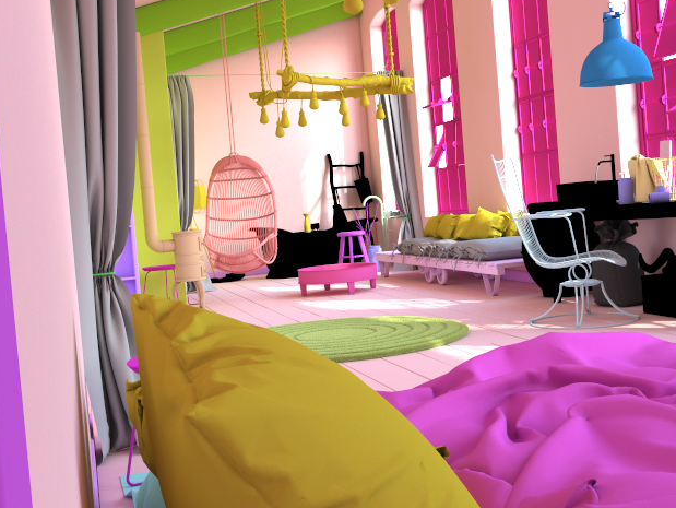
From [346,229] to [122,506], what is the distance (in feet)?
33.9

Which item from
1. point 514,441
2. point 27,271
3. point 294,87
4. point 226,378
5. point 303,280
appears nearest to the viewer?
point 27,271

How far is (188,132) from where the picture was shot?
1250cm

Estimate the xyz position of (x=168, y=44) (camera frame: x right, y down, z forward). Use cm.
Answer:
(-210, -260, 1204)

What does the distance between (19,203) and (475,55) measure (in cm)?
1077

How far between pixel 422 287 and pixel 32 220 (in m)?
9.92

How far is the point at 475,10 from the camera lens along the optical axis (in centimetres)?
1073

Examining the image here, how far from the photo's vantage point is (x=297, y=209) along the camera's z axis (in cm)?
1478

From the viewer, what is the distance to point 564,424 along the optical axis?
7.48ft

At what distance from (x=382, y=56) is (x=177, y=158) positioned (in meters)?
3.91

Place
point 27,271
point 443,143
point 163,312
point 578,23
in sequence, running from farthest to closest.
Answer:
point 443,143, point 578,23, point 163,312, point 27,271

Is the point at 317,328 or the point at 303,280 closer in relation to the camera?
the point at 317,328

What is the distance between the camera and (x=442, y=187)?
12.8 metres

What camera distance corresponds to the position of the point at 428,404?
2550mm

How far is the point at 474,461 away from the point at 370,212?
12992mm

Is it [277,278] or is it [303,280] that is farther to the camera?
[277,278]

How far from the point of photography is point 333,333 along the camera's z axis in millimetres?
6938

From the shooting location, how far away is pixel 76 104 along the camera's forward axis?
422 cm

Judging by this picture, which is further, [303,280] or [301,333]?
[303,280]

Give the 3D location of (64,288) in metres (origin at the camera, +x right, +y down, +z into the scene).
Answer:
(-0.39, 0.05, 1.39)

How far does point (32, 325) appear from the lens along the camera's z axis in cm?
46

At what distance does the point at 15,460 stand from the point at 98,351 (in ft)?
13.9

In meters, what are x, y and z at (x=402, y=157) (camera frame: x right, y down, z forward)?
(0.88, -1.31, 13.14)
